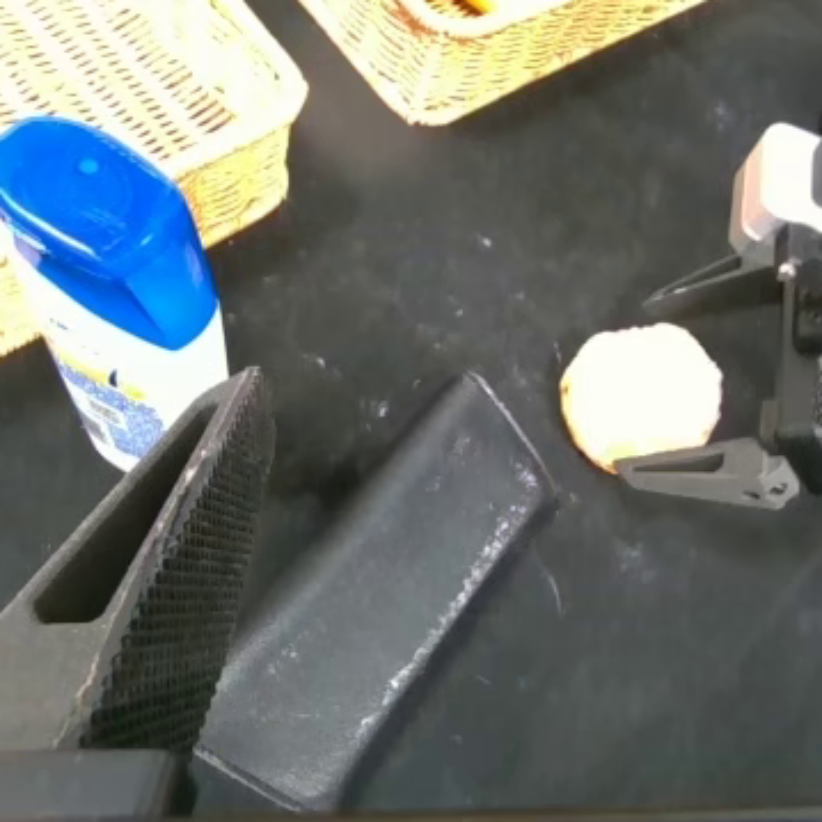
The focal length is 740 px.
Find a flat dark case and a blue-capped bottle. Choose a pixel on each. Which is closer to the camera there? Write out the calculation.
Flat dark case: pixel (397, 594), depth ≈ 28.3 cm
Blue-capped bottle: pixel (108, 285), depth ≈ 17.1 cm
Depths: 17.1 < 28.3
Closer to the camera: blue-capped bottle
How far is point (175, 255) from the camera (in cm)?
17.7
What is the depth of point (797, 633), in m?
0.371
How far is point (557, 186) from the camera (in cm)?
43.4
